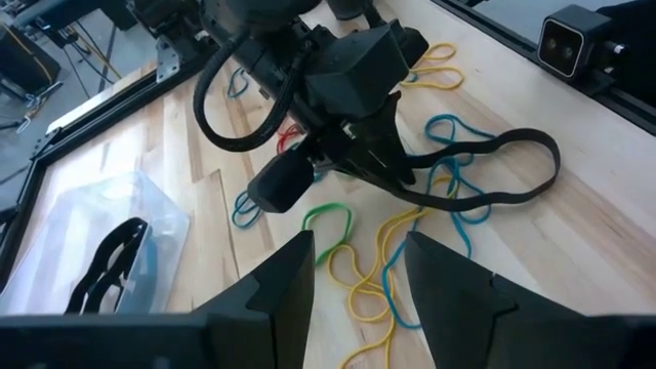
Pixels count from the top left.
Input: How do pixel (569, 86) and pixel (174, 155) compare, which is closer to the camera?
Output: Pixel (569, 86), it seems.
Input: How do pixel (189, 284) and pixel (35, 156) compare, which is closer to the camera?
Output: Pixel (189, 284), it seems.
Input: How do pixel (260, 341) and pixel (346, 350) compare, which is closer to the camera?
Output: Pixel (260, 341), it seems.
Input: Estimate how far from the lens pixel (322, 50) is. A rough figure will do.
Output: 0.23 meters or so.
